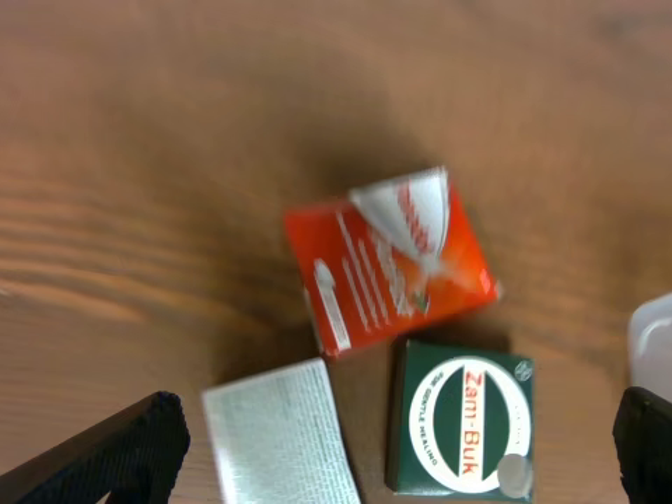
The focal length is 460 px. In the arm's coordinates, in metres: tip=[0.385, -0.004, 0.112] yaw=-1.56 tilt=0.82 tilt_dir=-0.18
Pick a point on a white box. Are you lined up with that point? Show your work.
White box: at (282, 434)
Spot straight below the gripper: (340, 415)
Gap right in the image: about -0.023 m
Gap up in the image: about -0.007 m
Image right, in the arm's axes = (cos(yaw), sin(yaw)) = (cos(-1.56), sin(-1.56)) = (0.011, -1.000)
Image up, in the arm's axes = (-sin(yaw), cos(yaw)) = (1.000, 0.011)
Move = gap right * image right + gap up * image up = -0.023 * (0.011, -1.000) + (-0.007) * (1.000, 0.011) = (-0.007, 0.023) m
Goal = tip + move = (0.385, -0.004) + (-0.007, 0.023) = (0.378, 0.019) m
Distance to move = sqrt((-0.007)^2 + 0.023^2) = 0.024 m
Lined up (within 0.02 m)? 0.024 >= 0.02, so no
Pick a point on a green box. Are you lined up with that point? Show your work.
Green box: at (464, 419)
Spot straight below the gripper: (340, 415)
Gap right in the image: about 0.053 m
Gap up in the image: about -0.001 m
Image right, in the arm's axes = (cos(yaw), sin(yaw)) = (cos(-1.56), sin(-1.56)) = (0.011, -1.000)
Image up, in the arm's axes = (-sin(yaw), cos(yaw)) = (1.000, 0.011)
Move = gap right * image right + gap up * image up = 0.053 * (0.011, -1.000) + (-0.001) * (1.000, 0.011) = (0.000, -0.053) m
Goal = tip + move = (0.385, -0.004) + (0.000, -0.053) = (0.385, -0.057) m
Distance to move = sqrt(0.000^2 + (-0.053)^2) = 0.053 m
Lined up (within 0.02 m)? 0.053 >= 0.02, so no
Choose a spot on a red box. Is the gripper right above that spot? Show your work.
Red box: at (395, 259)
Spot straight below the gripper: (340, 415)
Gap right in the image: about 0.021 m
Gap up in the image: about 0.067 m
Image right, in the arm's axes = (cos(yaw), sin(yaw)) = (cos(-1.56), sin(-1.56)) = (0.011, -1.000)
Image up, in the arm's axes = (-sin(yaw), cos(yaw)) = (1.000, 0.011)
Move = gap right * image right + gap up * image up = 0.021 * (0.011, -1.000) + 0.067 * (1.000, 0.011) = (0.067, -0.020) m
Goal = tip + move = (0.385, -0.004) + (0.067, -0.020) = (0.452, -0.024) m
Distance to move = sqrt(0.067^2 + (-0.020)^2) = 0.070 m
Lined up (within 0.02 m)? 0.070 >= 0.02, so no
